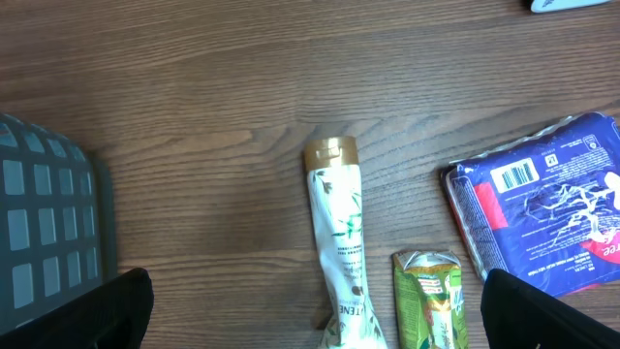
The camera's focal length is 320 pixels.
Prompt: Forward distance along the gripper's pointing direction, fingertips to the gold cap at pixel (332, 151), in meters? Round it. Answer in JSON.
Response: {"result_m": 0.18}

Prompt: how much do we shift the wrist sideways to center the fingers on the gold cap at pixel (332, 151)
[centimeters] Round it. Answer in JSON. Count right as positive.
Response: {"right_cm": 2}

